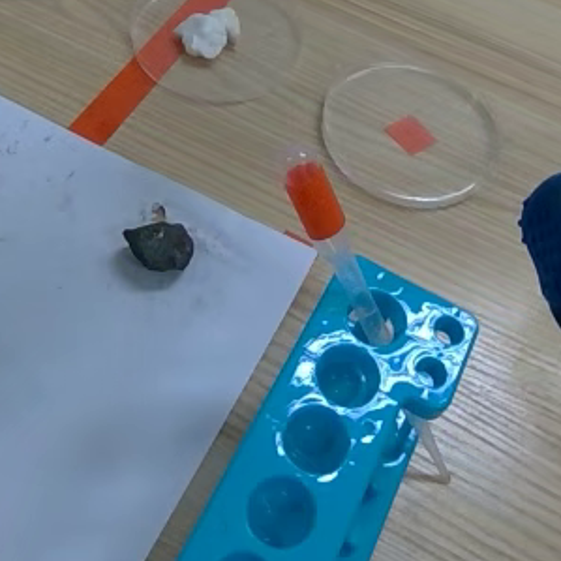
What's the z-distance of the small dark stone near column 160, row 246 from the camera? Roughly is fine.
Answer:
Around 31 cm.
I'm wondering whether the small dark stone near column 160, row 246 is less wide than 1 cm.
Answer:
No.
